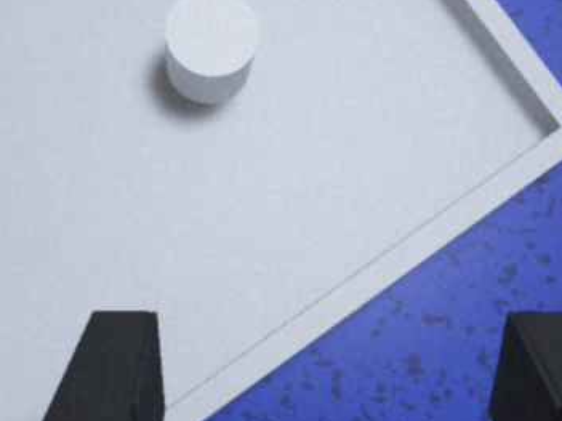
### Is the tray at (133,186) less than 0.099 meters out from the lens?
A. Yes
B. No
B.

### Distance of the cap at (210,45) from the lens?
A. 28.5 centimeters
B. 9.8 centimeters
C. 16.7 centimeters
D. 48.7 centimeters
C.

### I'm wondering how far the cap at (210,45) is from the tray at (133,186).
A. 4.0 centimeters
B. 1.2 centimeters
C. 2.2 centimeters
A.

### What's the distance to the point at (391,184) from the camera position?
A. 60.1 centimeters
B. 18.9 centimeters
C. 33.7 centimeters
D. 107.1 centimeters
B.

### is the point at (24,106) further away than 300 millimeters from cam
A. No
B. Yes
A.

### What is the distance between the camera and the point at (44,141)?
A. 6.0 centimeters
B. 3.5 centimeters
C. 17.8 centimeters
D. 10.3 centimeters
C.

